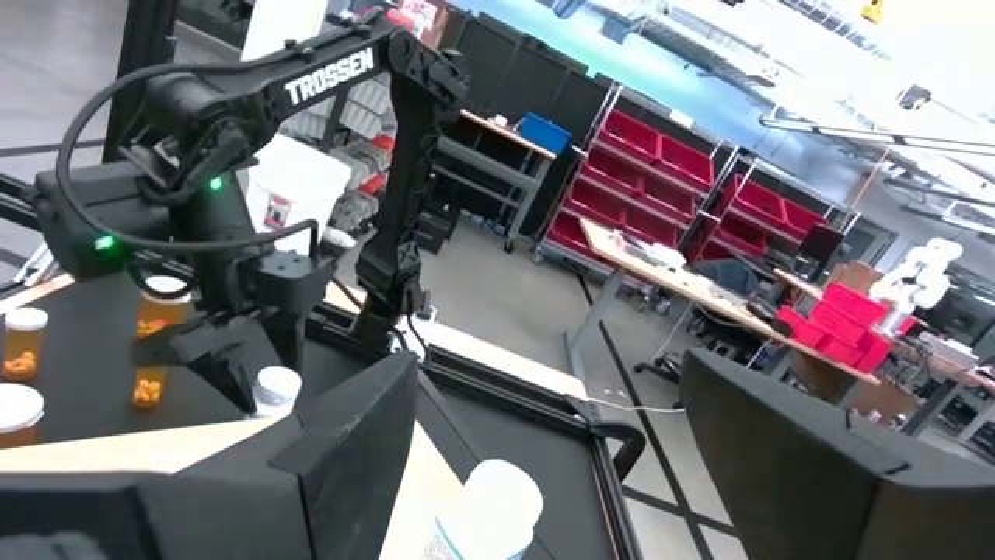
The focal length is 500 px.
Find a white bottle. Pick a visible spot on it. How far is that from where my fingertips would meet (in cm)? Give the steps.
Where the fingertips would meet: at (548, 367), depth ≈ 10.9 cm
White bottle: at (485, 526), depth ≈ 23.8 cm
Forward = object depth - fingertip depth = 23.8 - 10.9 = 12.9 cm
Right of the fingertips ≈ -1.7 cm
Down from the fingertips ≈ 9.8 cm
Straight-line distance = √(forward² + right² + down²) = √(12.9² + (-1.7)² + 9.8²) = 16.3 cm
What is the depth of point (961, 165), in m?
4.357
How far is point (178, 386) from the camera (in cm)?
51.8
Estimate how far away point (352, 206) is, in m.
2.974
